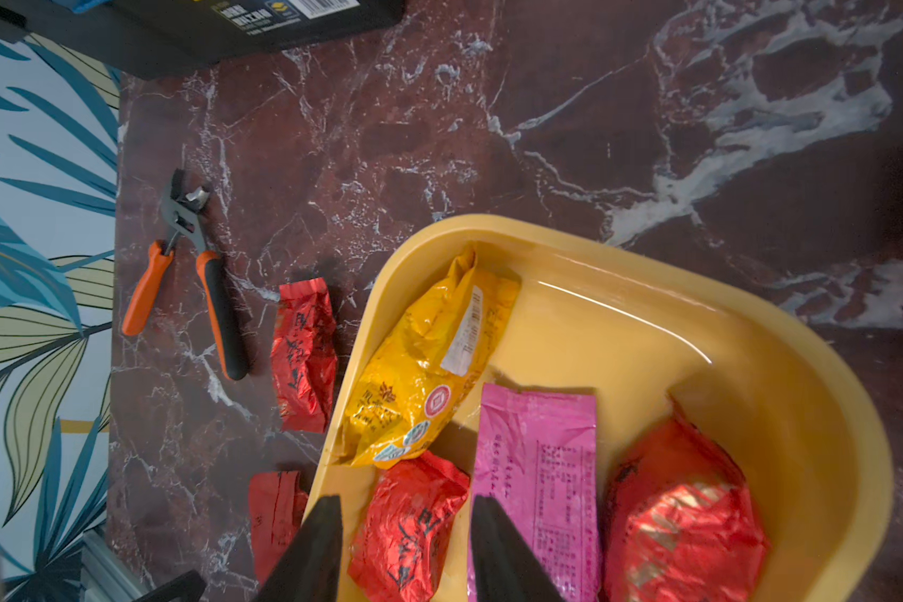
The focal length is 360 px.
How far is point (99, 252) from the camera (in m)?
0.487
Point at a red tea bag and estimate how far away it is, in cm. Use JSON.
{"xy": [276, 495], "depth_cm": 27.5}
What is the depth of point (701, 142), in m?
0.155
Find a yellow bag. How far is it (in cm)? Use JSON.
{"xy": [429, 362], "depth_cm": 15.1}
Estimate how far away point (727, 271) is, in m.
0.151
